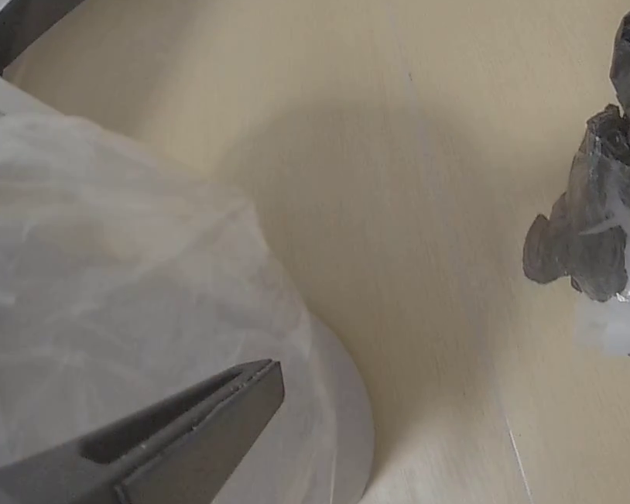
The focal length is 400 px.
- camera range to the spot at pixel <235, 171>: 36.1 centimetres
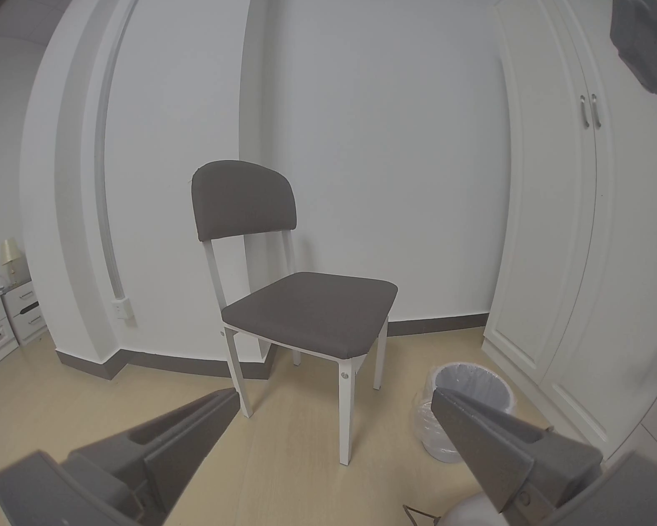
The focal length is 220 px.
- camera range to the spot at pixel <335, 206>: 94.1 centimetres
